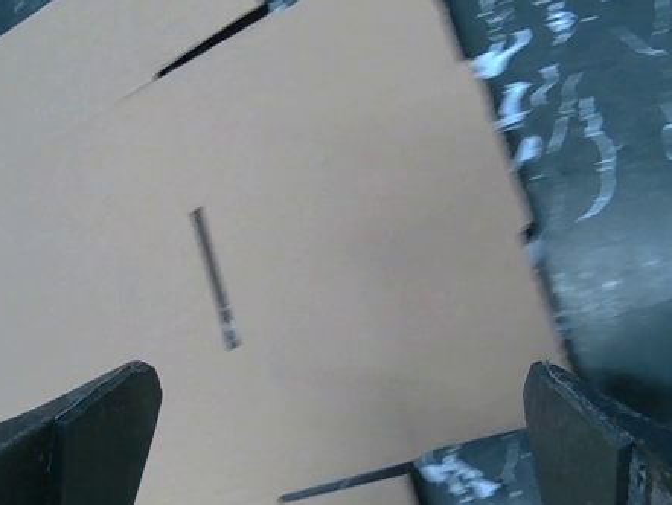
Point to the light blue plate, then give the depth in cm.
Not in view
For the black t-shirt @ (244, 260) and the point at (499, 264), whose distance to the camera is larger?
Black t-shirt not visible
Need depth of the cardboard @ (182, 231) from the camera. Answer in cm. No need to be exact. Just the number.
28
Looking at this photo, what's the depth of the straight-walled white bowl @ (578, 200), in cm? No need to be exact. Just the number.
Straight-walled white bowl not found
